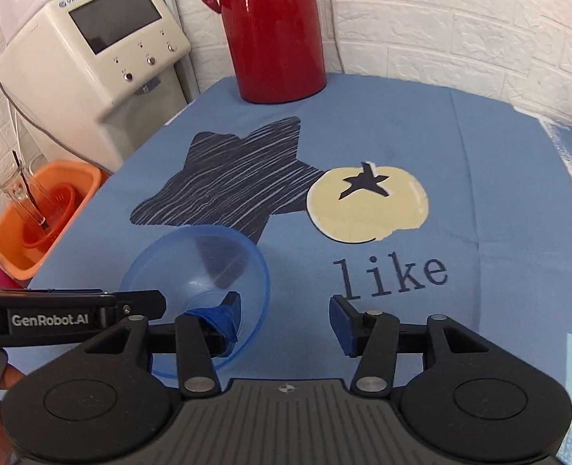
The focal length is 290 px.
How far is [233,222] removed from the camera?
0.251 m

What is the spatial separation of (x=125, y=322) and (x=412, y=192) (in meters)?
0.239

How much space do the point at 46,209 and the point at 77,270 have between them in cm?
40.0

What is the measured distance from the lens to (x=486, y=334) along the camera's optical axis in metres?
0.155

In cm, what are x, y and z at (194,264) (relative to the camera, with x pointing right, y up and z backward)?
(-6.6, -2.3, -20.3)

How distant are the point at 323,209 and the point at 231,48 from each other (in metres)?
0.288

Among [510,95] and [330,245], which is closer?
[330,245]

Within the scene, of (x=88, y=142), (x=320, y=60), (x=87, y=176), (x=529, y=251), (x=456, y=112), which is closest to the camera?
(x=529, y=251)

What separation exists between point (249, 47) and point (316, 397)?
1.331 ft

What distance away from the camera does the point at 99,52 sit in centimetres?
30.8

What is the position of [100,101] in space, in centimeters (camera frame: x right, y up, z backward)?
(-27.7, 19.4, -34.1)

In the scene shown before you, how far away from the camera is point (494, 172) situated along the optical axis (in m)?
0.245

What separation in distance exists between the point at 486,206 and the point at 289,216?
18.1 cm

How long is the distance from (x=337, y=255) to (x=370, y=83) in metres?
0.313

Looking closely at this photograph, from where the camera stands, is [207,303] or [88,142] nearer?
[207,303]

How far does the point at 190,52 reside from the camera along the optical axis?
48.9 centimetres

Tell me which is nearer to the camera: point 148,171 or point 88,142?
point 148,171

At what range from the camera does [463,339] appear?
0.241 feet

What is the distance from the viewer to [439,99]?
13.61 inches

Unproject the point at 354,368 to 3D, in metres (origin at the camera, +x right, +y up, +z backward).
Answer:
(0.041, -0.083, -0.162)

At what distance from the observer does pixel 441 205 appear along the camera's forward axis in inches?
9.02

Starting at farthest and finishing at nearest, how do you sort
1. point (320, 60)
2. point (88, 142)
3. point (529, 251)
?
1. point (88, 142)
2. point (320, 60)
3. point (529, 251)

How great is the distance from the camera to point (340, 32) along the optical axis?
0.376 m
